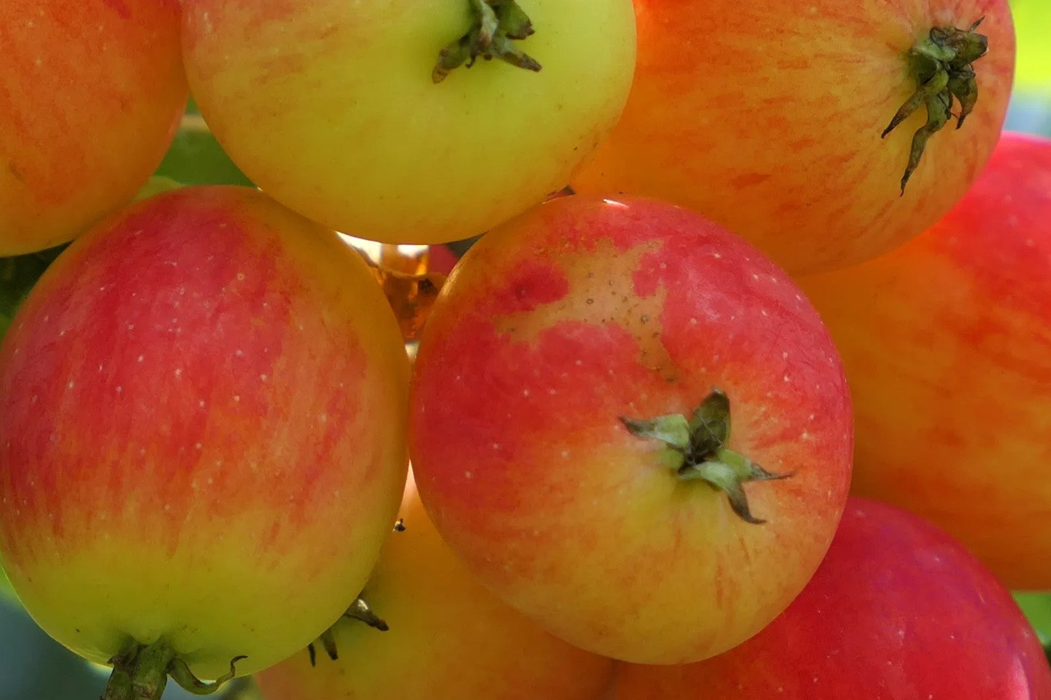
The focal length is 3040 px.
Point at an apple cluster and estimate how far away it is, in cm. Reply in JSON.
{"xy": [582, 387], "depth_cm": 21.7}
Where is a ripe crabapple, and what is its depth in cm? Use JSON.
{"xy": [193, 440], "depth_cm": 21.6}
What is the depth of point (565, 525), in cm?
21.5
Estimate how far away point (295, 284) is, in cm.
22.4
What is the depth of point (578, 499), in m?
0.21
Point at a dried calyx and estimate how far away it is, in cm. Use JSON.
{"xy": [939, 87], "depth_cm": 23.3}
